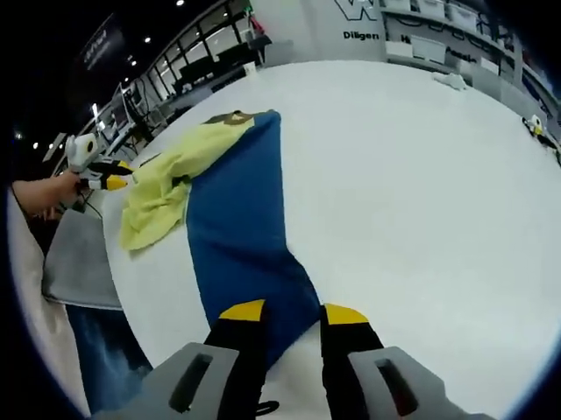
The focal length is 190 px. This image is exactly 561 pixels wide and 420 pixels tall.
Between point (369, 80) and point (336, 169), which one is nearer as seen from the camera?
point (336, 169)

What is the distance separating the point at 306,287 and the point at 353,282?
0.119ft

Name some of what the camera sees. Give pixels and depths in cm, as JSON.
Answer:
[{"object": "blue template", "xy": [241, 236], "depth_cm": 17.2}]

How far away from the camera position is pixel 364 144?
0.22 meters

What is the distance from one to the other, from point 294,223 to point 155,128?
16.897 feet

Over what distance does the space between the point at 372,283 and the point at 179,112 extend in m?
3.16

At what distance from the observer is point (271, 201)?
193 millimetres

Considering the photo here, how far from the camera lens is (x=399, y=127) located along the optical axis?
22.6 cm

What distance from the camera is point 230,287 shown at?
0.14m

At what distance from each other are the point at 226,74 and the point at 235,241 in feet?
8.53

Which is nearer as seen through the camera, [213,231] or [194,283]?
[194,283]

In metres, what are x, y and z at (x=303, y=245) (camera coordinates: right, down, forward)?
(0.011, 0.023, 0.158)

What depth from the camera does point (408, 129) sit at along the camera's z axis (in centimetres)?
22.0

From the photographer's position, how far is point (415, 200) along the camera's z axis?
0.502ft

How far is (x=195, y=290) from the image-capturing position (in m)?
0.16

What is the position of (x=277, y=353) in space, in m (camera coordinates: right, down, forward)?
(-0.010, 0.098, 0.109)

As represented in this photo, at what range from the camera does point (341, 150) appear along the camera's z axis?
21.9cm

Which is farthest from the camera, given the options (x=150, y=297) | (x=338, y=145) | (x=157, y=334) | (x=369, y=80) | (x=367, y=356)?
(x=369, y=80)
